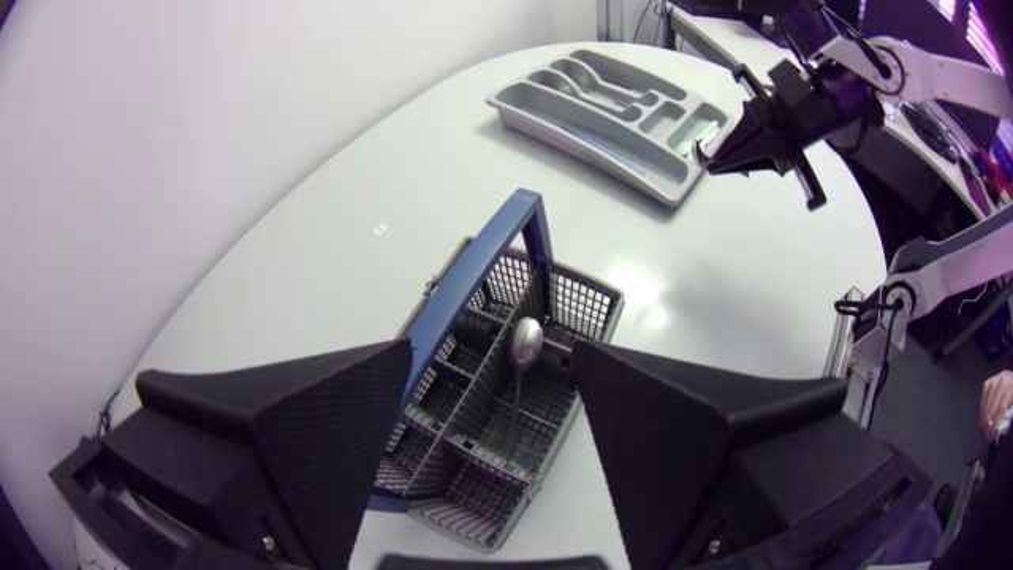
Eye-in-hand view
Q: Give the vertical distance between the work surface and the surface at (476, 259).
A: Around 217mm.
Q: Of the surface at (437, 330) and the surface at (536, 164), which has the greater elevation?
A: The surface at (437, 330).
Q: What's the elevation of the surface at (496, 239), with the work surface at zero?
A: Around 215mm.
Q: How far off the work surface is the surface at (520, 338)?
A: Around 116mm.
